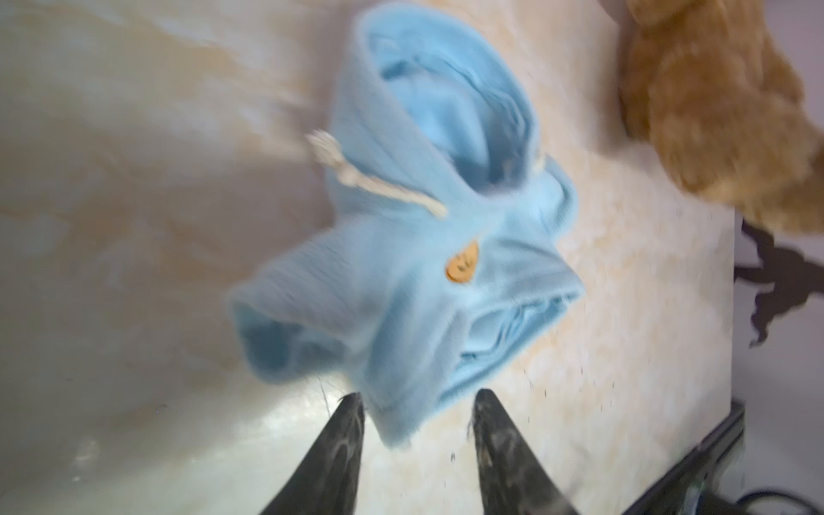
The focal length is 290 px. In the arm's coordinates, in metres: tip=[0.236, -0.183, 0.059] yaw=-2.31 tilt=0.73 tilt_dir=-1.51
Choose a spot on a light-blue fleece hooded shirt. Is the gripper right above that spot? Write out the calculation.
Light-blue fleece hooded shirt: pixel (428, 249)
Where the gripper would land: (357, 362)
Offset right in the picture ≈ 0.017 m
Offset up in the picture ≈ 0.049 m
Picture right, in the arm's axes = (cos(yaw), sin(yaw)) = (cos(-2.31), sin(-2.31)) = (-0.674, -0.739)
Picture up, in the arm's axes = (-sin(yaw), cos(yaw)) = (0.739, -0.674)
Move = offset right · picture right + offset up · picture up = 0.017 · (-0.674, -0.739) + 0.049 · (0.739, -0.674) = (0.025, -0.046) m
Target = tip + move = (0.236, -0.183) + (0.025, -0.046) = (0.261, -0.229) m
Distance to move = √(0.025² + (-0.046)²) = 0.052 m
Lined up (within 0.02 m)? 0.052 ≥ 0.02, so no
